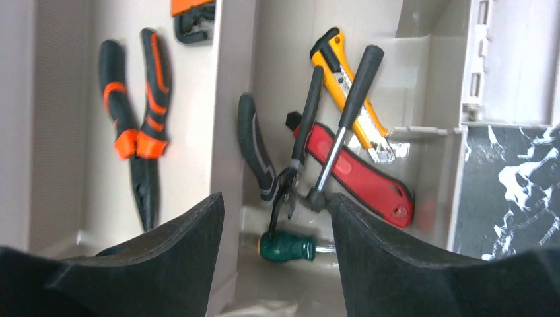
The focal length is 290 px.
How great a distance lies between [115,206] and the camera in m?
0.243

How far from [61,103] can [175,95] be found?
0.087 m

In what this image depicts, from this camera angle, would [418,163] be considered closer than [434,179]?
No

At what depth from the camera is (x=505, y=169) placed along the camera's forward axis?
0.256m

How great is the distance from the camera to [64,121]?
0.729 feet

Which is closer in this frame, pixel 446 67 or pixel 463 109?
pixel 463 109

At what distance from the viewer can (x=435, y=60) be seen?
251 millimetres

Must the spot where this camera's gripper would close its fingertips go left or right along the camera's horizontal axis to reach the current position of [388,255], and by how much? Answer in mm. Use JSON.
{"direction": "right", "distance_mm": 29}

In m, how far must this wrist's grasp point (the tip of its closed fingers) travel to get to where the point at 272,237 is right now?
0.155

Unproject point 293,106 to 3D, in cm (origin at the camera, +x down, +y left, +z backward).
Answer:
(-6.0, -1.4, -31.4)

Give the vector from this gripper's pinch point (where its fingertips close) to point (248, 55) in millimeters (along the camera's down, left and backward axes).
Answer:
(-91, 20, -45)

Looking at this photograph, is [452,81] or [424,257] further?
[452,81]

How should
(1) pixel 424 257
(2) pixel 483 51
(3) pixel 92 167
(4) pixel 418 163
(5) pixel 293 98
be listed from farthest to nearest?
1. (5) pixel 293 98
2. (4) pixel 418 163
3. (3) pixel 92 167
4. (2) pixel 483 51
5. (1) pixel 424 257

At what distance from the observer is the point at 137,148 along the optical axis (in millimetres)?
214

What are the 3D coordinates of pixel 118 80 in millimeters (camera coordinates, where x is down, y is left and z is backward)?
(-65, 130, -227)

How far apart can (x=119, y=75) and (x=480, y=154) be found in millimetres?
322

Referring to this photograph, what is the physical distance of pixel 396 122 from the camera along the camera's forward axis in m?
0.284

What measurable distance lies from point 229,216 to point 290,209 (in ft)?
0.428

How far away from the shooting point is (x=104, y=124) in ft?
0.798

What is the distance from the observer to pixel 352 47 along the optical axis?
0.292 m

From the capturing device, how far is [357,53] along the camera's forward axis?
0.291m

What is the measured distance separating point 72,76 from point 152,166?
0.326 ft

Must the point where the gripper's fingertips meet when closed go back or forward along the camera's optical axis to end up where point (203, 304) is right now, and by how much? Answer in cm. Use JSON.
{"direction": "back", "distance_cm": 4.2}

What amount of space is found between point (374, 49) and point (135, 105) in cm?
21.4

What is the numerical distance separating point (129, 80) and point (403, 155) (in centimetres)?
25.6

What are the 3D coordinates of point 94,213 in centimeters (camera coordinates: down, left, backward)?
(4.7, 16.5, -25.3)

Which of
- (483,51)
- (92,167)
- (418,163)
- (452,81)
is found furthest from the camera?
(418,163)
